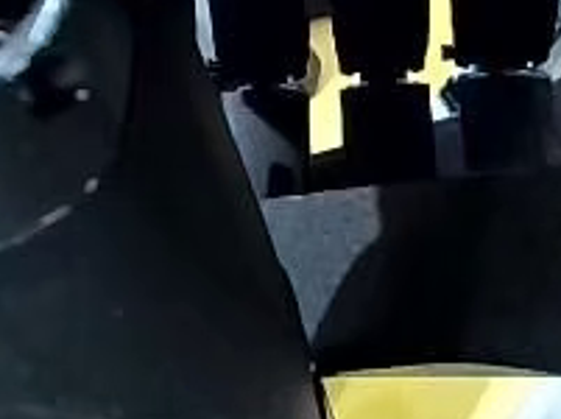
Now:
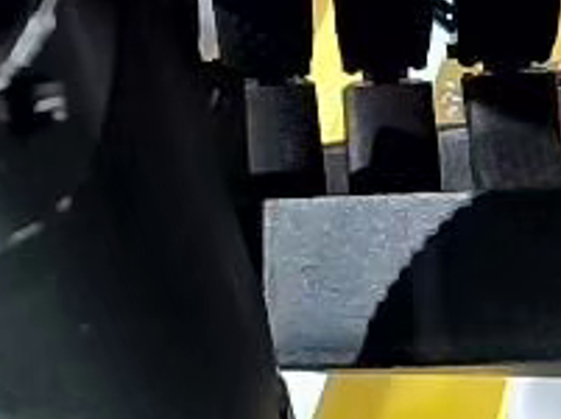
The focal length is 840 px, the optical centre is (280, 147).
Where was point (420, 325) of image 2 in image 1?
moved
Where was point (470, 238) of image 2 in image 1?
moved
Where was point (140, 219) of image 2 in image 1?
on the gripper
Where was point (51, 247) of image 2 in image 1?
on the gripper
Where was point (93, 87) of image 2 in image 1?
on the gripper
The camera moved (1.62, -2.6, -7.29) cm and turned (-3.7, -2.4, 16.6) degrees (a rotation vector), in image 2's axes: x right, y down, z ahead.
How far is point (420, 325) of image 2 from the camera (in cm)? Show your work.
Same point in image 1: it moved, so can't triangulate
Depth by eye ≈ 10.4 cm
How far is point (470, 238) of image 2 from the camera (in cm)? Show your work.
Same point in image 1: it moved, so can't triangulate
Depth by eye ≈ 10.0 cm
